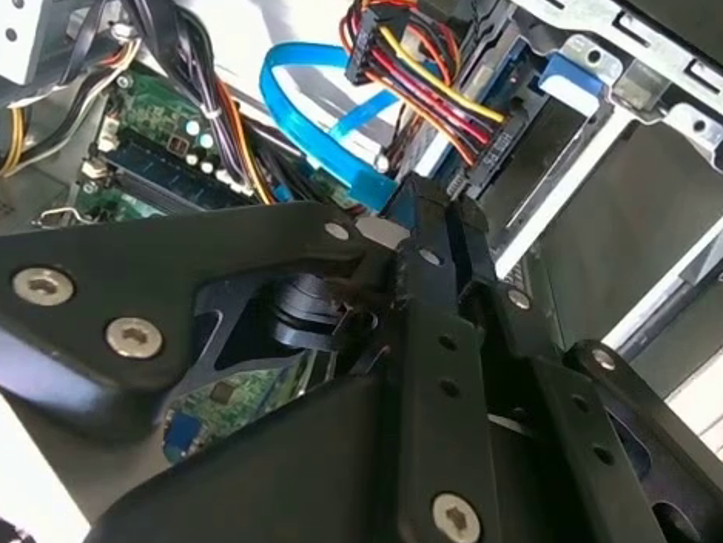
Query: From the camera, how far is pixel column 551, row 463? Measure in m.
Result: 0.087 metres
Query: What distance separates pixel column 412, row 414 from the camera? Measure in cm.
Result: 7.7 centimetres
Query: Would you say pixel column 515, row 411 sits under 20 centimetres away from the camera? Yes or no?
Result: yes
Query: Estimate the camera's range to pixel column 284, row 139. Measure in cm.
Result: 29.3 centimetres
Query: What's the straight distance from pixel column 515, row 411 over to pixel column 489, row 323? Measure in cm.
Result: 2.4 centimetres
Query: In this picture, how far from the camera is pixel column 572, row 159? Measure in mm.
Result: 177 millimetres
